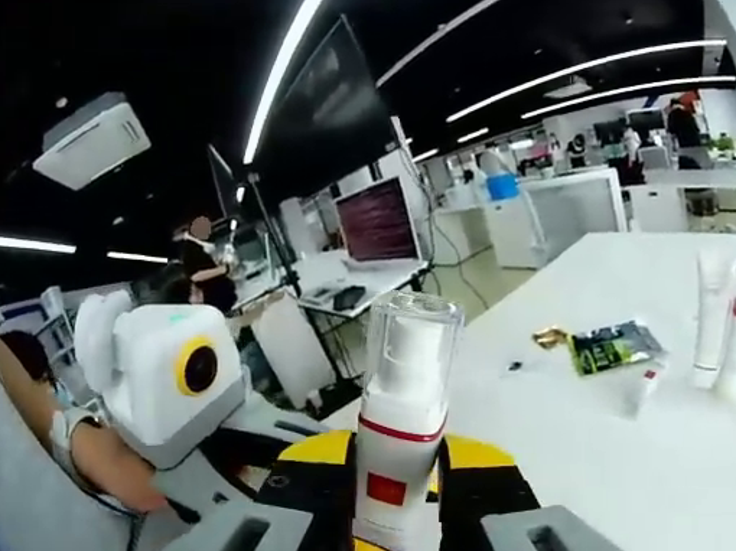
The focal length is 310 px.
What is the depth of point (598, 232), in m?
1.05
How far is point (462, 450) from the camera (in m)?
0.09
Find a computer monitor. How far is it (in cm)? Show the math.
Pixel: (377, 228)
Edges: (365, 188), (385, 258)
Size in the image = √((385 − 365)² + (258 − 188)²) = 73 px
Physical size ≈ 21.2 cm
Distance from the camera = focal length × physical size / size in the image = 310 × 21.2 / 73 = 90.0 cm
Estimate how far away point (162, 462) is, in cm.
8.9
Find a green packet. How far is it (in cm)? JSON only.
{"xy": [608, 348], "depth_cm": 40.3}
